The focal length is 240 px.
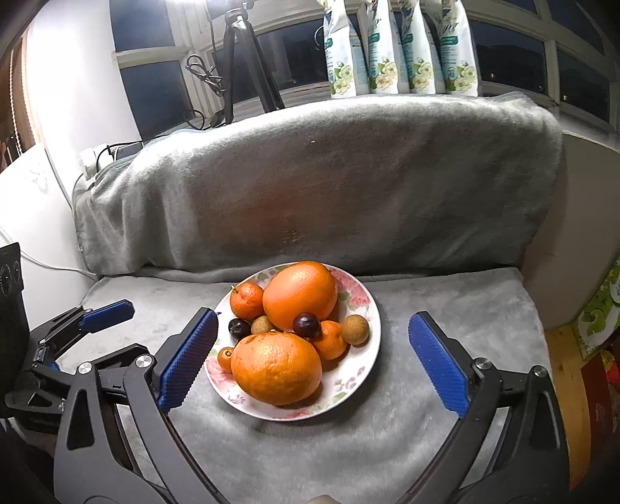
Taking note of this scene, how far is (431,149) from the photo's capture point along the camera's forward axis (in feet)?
0.573

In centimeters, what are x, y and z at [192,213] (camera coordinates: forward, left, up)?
(25.5, 14.0, 3.7)

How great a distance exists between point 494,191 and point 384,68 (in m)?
0.237

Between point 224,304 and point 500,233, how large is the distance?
1.059ft

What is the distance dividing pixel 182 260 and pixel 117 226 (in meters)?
0.140

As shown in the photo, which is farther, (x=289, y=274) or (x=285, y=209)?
(x=285, y=209)

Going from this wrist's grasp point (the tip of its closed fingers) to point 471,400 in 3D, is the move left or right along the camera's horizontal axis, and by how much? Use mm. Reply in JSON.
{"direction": "right", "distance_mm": 51}

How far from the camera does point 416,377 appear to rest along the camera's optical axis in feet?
0.571

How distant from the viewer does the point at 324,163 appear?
0.204 m

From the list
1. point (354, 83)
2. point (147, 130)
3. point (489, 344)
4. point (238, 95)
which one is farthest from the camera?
point (238, 95)

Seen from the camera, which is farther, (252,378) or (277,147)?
(277,147)

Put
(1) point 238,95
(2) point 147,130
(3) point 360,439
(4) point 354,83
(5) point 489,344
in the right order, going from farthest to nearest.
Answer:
(1) point 238,95
(2) point 147,130
(4) point 354,83
(5) point 489,344
(3) point 360,439

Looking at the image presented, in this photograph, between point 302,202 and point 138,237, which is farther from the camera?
point 138,237

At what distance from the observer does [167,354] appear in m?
0.072

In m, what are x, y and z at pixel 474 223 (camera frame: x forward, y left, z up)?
(0.206, -0.169, 0.022)

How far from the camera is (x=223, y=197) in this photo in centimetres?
24.0

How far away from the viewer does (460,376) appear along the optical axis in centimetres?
6.3

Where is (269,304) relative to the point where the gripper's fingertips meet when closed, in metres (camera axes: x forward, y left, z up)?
(0.087, 0.041, -0.019)

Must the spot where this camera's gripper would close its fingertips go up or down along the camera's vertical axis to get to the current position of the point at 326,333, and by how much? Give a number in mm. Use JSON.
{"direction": "down", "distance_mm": 39}

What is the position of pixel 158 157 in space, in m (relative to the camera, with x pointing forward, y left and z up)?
(0.237, 0.190, 0.108)

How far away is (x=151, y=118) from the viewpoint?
2.156 ft

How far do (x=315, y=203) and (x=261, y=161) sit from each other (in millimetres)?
67

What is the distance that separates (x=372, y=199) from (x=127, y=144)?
1.454 feet

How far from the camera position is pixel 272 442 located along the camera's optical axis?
0.152 metres

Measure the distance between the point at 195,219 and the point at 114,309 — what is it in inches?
5.68

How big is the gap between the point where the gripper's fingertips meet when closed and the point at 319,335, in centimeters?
7.6

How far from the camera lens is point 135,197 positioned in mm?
263
